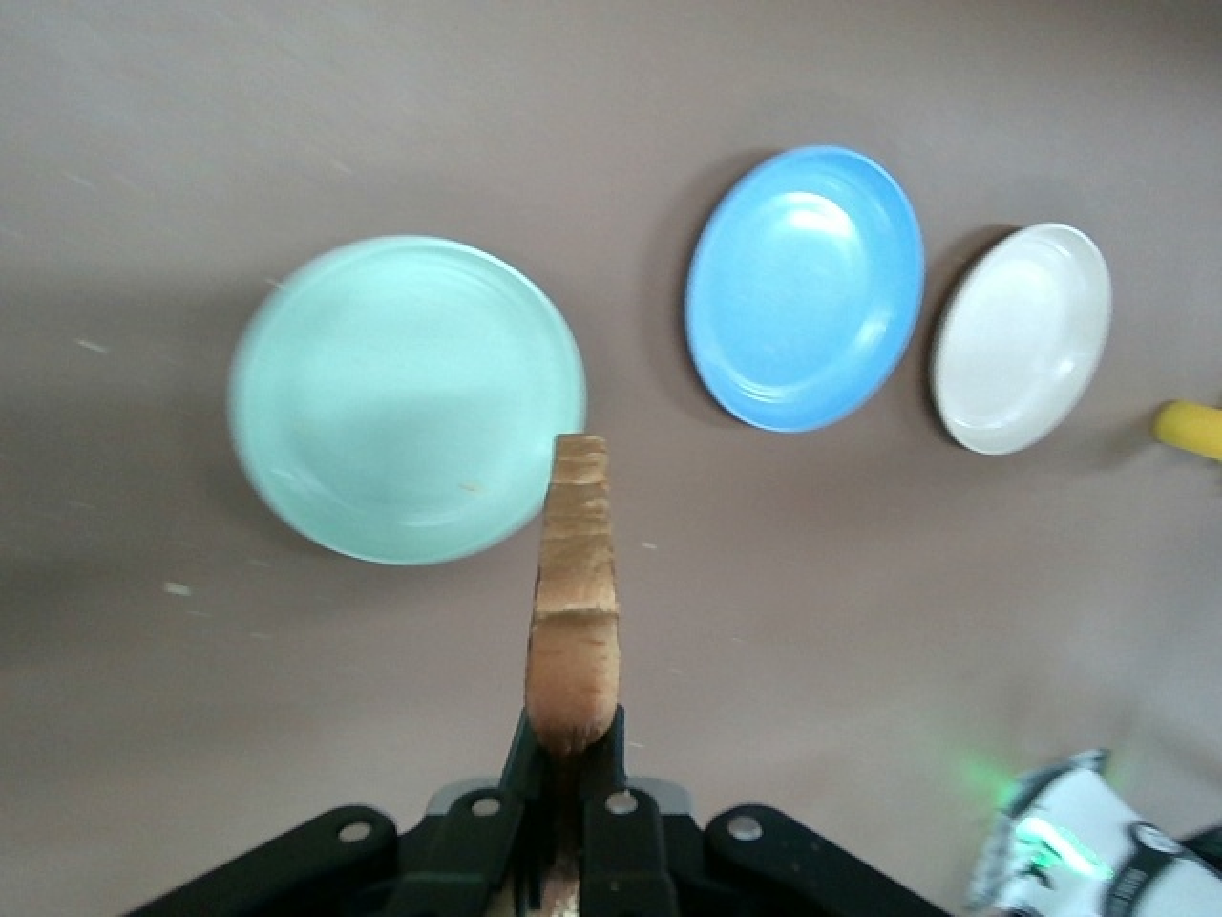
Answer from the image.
(1) Is the slice at (575, 612) small enough across to fit a 0.03 m opening?
A) Yes
B) No
Solution: A)
(2) So how far away from us is the slice at (575, 612) in this picture?
A) 0.128 m
B) 0.186 m
Solution: A)
(3) Tell me which of the pale green plate at (384, 411) and the blue plate at (802, 289) is more distant from the lens.
A) the pale green plate
B) the blue plate
Solution: B)
(4) How far into the scene is the beige-white plate at (1020, 341), counting from the camera?
A) 0.304 m
B) 0.654 m
Solution: B)
